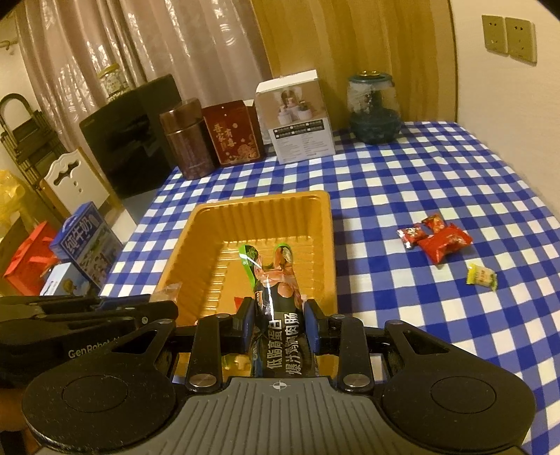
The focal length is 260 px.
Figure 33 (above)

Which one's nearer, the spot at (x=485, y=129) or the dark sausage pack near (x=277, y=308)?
The dark sausage pack near (x=277, y=308).

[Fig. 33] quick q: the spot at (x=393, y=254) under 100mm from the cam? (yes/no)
No.

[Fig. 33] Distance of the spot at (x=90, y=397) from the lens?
About 41mm.

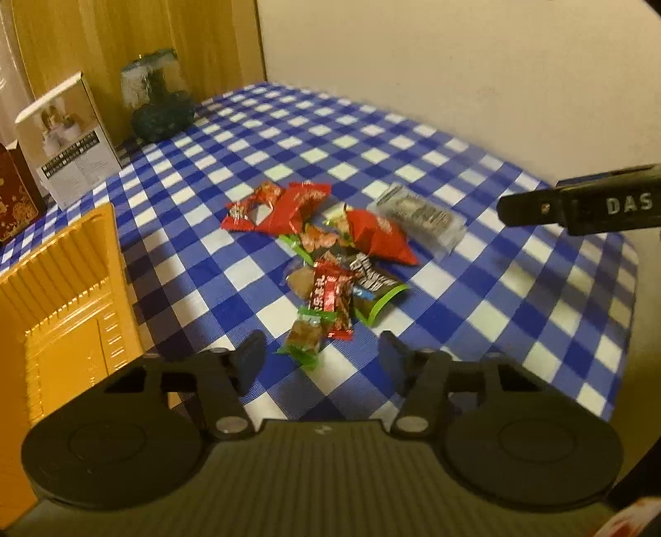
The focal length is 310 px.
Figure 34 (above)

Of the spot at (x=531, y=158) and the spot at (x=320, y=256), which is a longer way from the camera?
The spot at (x=531, y=158).

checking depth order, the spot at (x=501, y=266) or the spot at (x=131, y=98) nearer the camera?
The spot at (x=501, y=266).

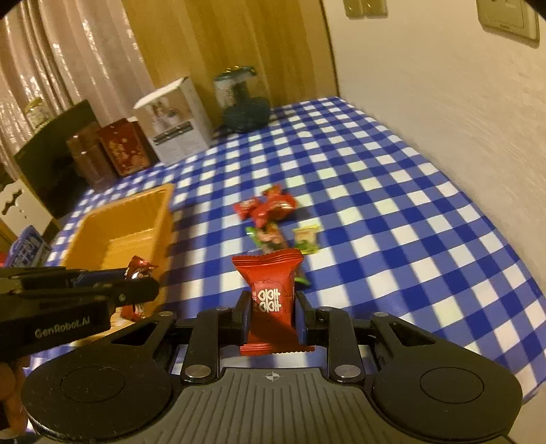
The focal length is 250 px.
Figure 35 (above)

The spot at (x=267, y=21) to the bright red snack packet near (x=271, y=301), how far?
About 709mm.

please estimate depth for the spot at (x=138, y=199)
About 409mm.

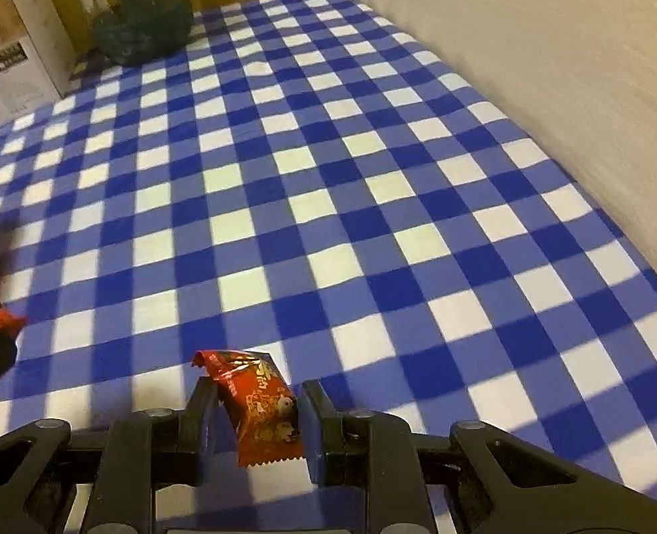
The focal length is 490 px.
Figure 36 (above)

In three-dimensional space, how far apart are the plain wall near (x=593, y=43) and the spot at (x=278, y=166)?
About 244mm.

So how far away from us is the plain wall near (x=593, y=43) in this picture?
About 265mm.

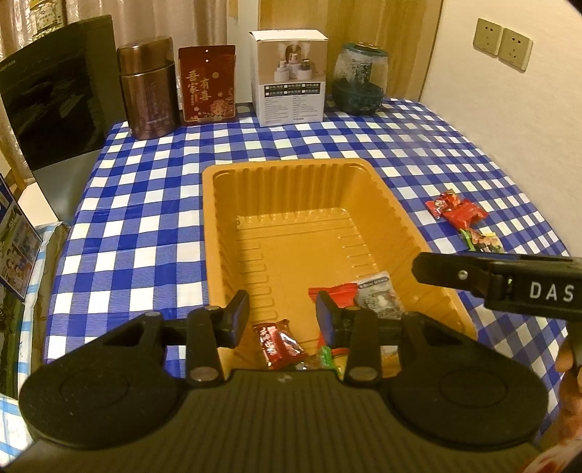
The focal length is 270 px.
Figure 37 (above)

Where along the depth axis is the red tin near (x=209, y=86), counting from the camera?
About 457mm.

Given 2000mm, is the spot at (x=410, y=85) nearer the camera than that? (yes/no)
Yes.

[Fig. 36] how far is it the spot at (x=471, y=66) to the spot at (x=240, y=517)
About 410mm.

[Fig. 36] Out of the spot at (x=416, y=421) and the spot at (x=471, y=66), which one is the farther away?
The spot at (x=471, y=66).

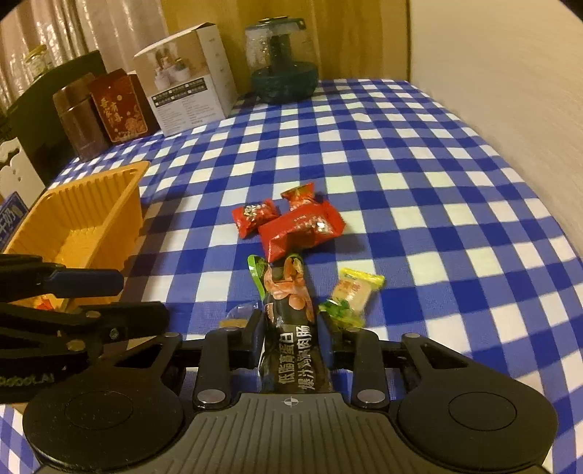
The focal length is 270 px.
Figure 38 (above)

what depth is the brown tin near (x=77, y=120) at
About 410mm.

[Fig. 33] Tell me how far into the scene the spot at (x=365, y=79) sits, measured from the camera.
About 469mm.

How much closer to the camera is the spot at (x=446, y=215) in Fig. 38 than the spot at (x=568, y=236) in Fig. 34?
36mm.

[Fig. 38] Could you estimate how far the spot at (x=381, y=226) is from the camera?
About 224mm.

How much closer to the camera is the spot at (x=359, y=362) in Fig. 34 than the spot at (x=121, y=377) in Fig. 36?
57mm.

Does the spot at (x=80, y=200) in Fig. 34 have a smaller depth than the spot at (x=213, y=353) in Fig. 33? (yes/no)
No.

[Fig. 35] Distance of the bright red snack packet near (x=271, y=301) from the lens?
About 133mm.

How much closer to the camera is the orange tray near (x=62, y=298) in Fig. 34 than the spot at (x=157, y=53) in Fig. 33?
899mm.

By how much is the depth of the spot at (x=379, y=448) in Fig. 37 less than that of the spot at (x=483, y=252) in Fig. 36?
259mm.

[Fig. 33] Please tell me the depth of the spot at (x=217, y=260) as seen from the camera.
About 412mm.

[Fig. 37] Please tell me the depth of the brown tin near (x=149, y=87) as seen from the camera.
About 407mm.

